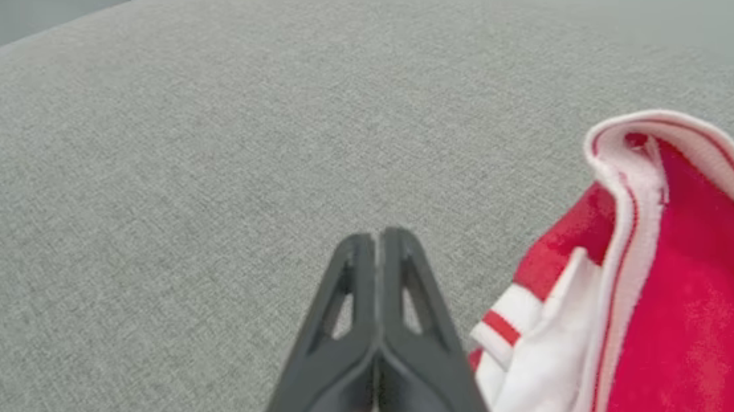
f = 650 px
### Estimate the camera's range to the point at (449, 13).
42.6 cm.

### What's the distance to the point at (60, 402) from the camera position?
21.6 cm.

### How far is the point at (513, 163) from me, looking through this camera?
28.8 cm.

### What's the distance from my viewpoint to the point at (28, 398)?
21.9 cm.

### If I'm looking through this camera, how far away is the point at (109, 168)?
32.4 cm.

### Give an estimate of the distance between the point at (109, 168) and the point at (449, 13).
23.4 cm.

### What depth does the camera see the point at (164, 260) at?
26.2 cm.

